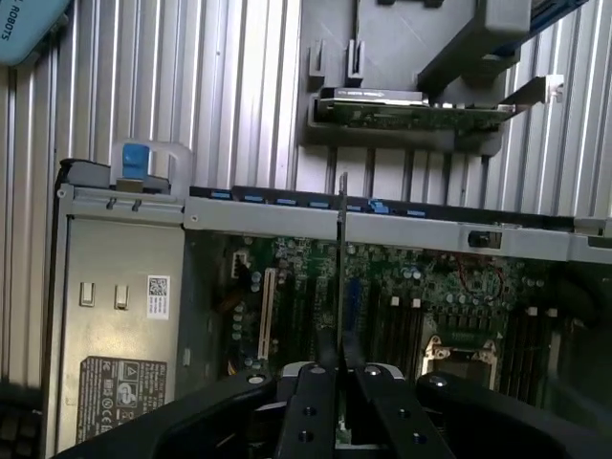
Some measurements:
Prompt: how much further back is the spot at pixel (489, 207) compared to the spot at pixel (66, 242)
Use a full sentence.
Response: Relative to the camera, the spot at pixel (489, 207) is deeper than the spot at pixel (66, 242) by 0.180 metres.

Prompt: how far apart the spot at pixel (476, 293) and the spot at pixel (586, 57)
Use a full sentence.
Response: The distance of the spot at pixel (476, 293) from the spot at pixel (586, 57) is about 0.271 metres.

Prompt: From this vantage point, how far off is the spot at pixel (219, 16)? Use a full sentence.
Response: From where the picture was taken, the spot at pixel (219, 16) is about 0.368 metres away.

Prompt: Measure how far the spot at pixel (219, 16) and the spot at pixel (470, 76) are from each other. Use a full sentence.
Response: The real-world distance between the spot at pixel (219, 16) and the spot at pixel (470, 76) is approximately 0.256 metres.

